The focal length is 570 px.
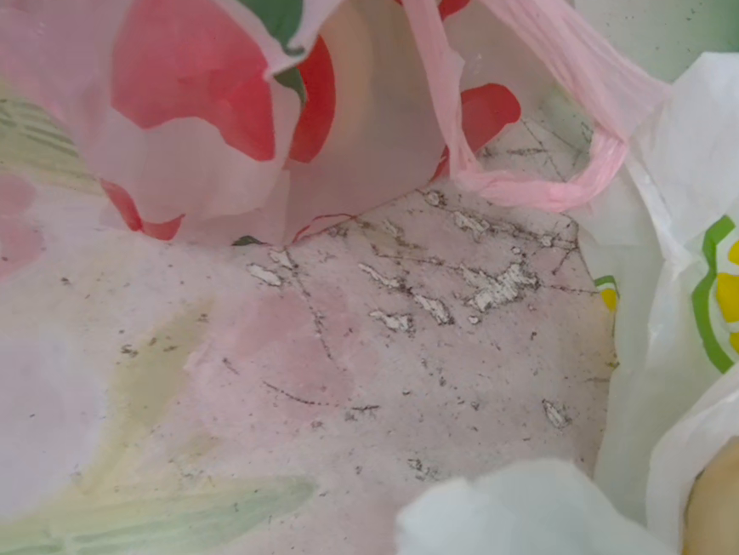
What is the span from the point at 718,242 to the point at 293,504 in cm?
18.2

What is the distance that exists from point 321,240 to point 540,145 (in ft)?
0.404

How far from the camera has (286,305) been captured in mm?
256

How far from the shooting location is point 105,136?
0.168 metres

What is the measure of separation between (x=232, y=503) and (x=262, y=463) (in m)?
0.017

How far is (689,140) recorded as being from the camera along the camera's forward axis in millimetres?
171

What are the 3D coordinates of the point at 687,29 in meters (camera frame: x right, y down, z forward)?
(0.196, -0.143, 0.329)

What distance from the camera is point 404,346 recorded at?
0.253 meters

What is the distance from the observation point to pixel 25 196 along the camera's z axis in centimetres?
26.5

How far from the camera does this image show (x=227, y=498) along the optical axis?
23.0 centimetres

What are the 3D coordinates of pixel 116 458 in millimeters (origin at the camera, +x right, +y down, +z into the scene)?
(-90, 64, 234)

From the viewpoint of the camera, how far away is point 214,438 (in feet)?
0.778

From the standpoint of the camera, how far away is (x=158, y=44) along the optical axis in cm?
12.9

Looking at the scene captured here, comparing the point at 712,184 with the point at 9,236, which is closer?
the point at 712,184

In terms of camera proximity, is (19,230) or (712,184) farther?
(19,230)

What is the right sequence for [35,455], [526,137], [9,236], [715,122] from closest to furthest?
[715,122] → [35,455] → [9,236] → [526,137]

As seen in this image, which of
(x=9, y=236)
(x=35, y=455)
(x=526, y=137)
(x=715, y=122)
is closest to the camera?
(x=715, y=122)

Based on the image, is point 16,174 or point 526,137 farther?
point 526,137

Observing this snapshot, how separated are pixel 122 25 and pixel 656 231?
6.37 inches

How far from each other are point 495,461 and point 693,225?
0.124 metres

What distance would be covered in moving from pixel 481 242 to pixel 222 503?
0.498 feet

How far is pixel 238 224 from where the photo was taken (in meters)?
0.255

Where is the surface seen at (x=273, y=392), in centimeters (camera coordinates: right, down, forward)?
(-3.7, 4.4, 24.4)
